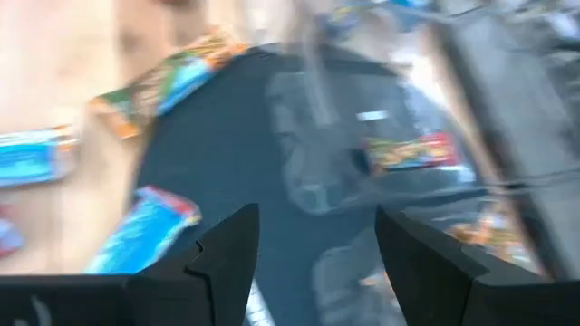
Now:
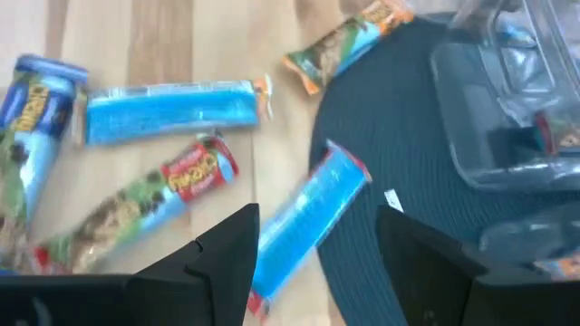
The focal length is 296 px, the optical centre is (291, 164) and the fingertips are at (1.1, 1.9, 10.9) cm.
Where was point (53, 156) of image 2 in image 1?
out of view
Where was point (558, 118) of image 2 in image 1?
[382, 139]
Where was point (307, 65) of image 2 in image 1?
[123, 107]
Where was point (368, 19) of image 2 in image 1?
[197, 54]
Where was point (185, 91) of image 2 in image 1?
out of view
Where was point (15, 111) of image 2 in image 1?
out of view
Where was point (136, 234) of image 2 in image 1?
out of view
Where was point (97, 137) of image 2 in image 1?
out of view
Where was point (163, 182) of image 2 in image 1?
out of view
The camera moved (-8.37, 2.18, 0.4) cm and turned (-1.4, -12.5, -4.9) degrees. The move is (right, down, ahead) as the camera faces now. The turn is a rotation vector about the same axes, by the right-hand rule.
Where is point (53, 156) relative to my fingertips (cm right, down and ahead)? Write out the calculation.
In image 1: out of view, so can't triangulate
Depth by eye ≈ 18.1 cm
Right of the camera ≈ -14.8 cm
Down from the camera ≈ -0.5 cm
Offset = (right, down, depth) - fingertips = (-14.8, -0.5, 18.1) - (1.1, 1.9, 10.9) = (-15.9, -2.4, 7.2) cm
Would closing now pinch that exact spot? no
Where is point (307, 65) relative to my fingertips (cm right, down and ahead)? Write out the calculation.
In image 1: (123, 107)
Lens distortion: small
With the camera's turn undone = (123, 107) rotated by (1.4, 12.5, 4.9) degrees = (204, 94)
Parallax in x = 204 - 307 = -103 px
Pixels from centre = 204 - 291 = -87 px
Depth = (focal length × move right - pixels from centre × move ahead) / parallax = (296 × (-8.37) - (-87) × 0.4) / (-103) = (-2477.52 - (-34.8)) / (-103) = -2442.72 / (-103) = 23.7 cm
Right of the camera = (x - centre x) × depth / focal length = (307 - 291) × 23.7 / 296 = 1.3 cm
Down from the camera = (y - centre y) × depth / focal length = (65 - 164) × 23.7 / 296 = -7.9 cm
Offset = (right, down, depth) - fingertips = (1.3, -7.9, 23.7) - (1.1, 1.9, 10.9) = (0.2, -9.8, 12.8) cm
Would closing now pinch that exact spot? no
